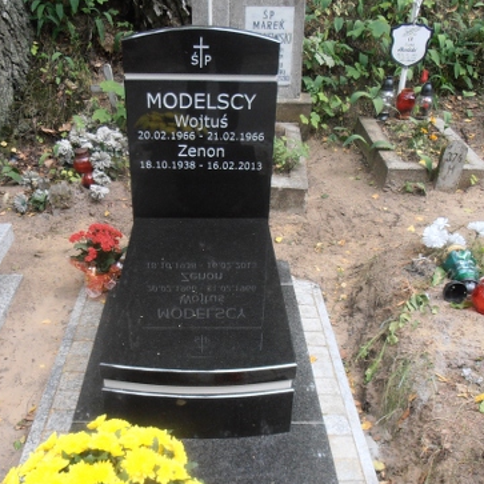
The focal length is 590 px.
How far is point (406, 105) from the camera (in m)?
4.672
